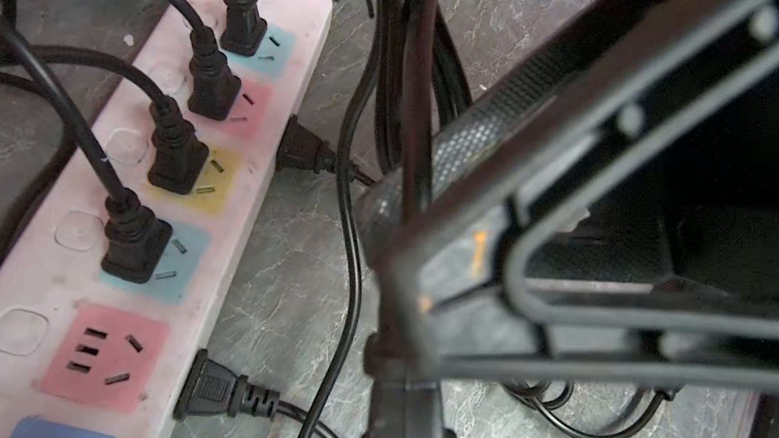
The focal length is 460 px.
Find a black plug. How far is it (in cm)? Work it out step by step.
Location: (179, 151)
Opposite edges: (177, 193), (180, 110)
Span in pixels = √((180 − 177)² + (193 − 110)²) = 83 px
Physical span ≈ 3.7 cm
Depth = focal length × physical span ÷ span in pixels = 460 × 3.7 ÷ 83 = 20.5 cm
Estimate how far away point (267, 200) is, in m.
0.255
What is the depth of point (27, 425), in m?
0.161
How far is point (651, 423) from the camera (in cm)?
28.5
